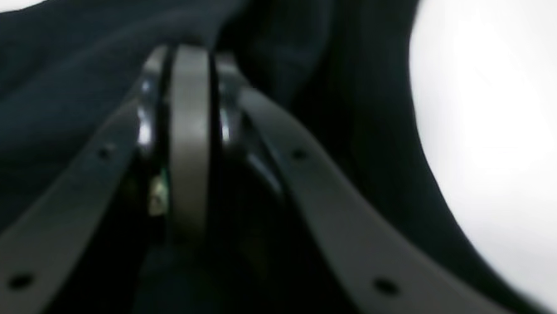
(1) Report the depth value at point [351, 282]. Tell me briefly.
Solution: From where the picture was taken, point [351, 282] is about 6.2 cm away.
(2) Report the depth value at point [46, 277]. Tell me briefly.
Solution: From where the picture was taken, point [46, 277] is about 5.5 cm away.
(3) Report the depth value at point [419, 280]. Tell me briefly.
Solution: From where the picture was taken, point [419, 280] is about 6.4 cm away.
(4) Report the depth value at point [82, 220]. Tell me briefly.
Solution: From where the picture was taken, point [82, 220] is about 6.6 cm away.
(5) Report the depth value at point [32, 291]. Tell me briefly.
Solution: From where the picture was taken, point [32, 291] is about 5.3 cm away.
